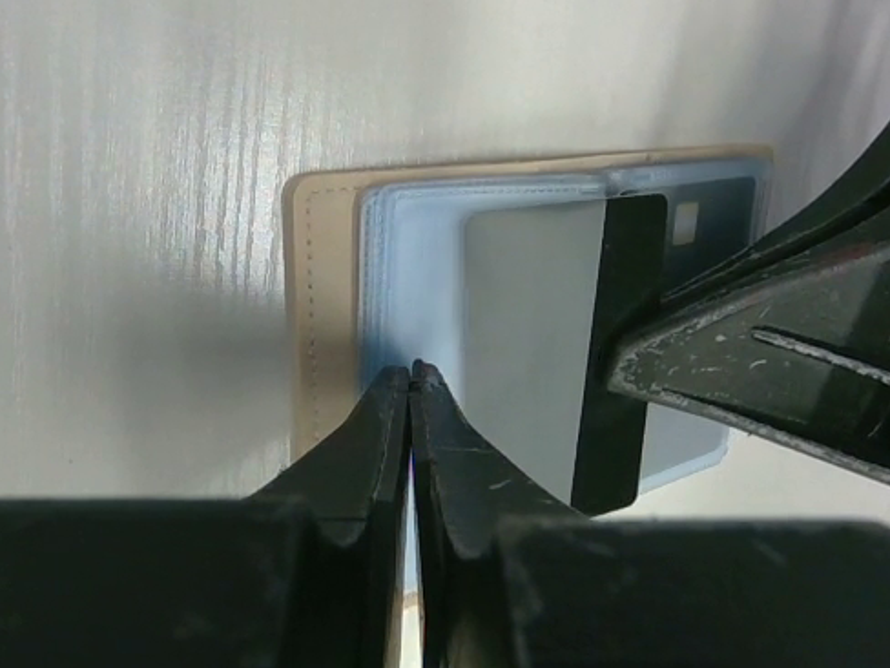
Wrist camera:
fingertips to the grey card at column 531, row 316, forward component along the tool axis only? Reply in plain English.
The grey card at column 531, row 316 is 22 mm ahead.

Exercise: find the lateral displacement from the fingertips to the grey card at column 531, row 316. Reply in plain English.
29 mm to the right, approximately.

